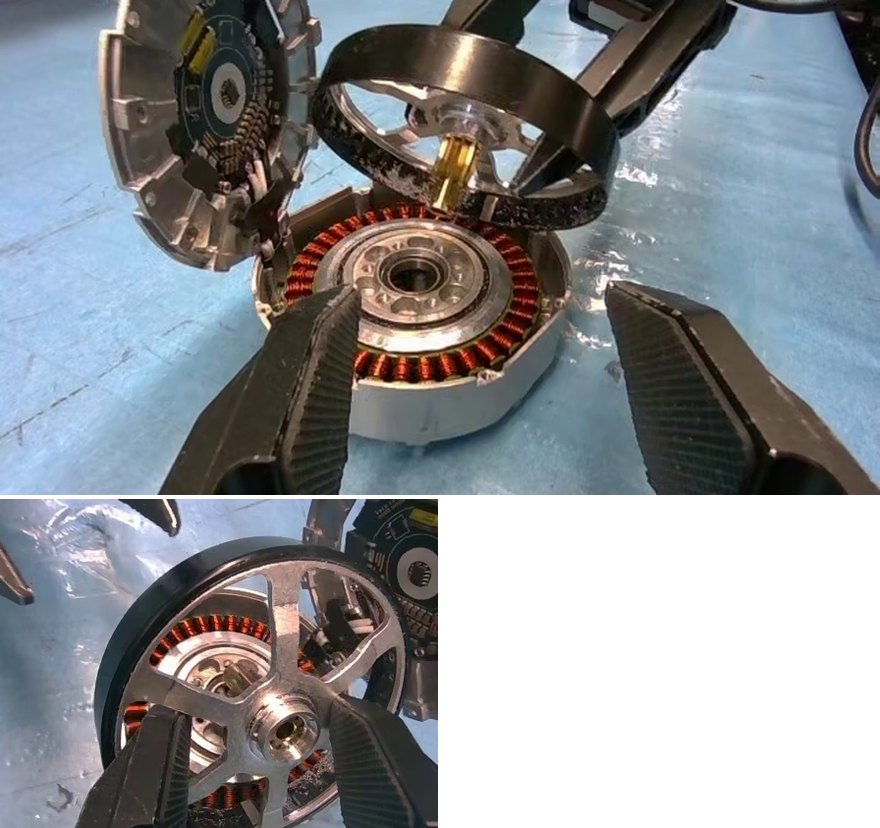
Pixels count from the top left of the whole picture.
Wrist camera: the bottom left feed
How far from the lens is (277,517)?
243 mm

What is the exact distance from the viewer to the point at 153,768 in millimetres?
68

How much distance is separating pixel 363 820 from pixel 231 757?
33 millimetres

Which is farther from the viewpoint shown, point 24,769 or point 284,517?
point 284,517

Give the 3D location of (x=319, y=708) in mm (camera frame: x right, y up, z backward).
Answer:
(24, -11, -95)

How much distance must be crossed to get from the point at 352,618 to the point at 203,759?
0.069 meters

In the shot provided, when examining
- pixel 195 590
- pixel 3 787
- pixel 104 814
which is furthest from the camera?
pixel 3 787

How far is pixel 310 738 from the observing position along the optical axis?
0.312ft

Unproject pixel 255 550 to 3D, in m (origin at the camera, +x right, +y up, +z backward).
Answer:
(0.008, 0.024, -0.083)

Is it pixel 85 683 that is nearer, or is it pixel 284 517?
pixel 85 683

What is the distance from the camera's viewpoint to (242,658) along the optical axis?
11.3 centimetres

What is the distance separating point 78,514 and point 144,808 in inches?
7.55

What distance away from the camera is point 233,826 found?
0.121 metres

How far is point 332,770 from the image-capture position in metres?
0.117

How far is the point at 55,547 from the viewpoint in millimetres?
195

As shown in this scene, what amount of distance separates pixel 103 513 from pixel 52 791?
0.484 feet

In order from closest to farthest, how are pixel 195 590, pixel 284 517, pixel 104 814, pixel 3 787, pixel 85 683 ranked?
1. pixel 104 814
2. pixel 195 590
3. pixel 3 787
4. pixel 85 683
5. pixel 284 517

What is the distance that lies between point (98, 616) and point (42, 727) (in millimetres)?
58

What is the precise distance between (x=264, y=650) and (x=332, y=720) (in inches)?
1.30

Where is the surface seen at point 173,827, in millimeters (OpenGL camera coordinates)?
(-8, -28, -66)

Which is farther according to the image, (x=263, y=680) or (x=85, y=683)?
(x=85, y=683)

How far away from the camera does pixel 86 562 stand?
0.642 feet

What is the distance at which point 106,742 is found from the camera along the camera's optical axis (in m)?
0.089
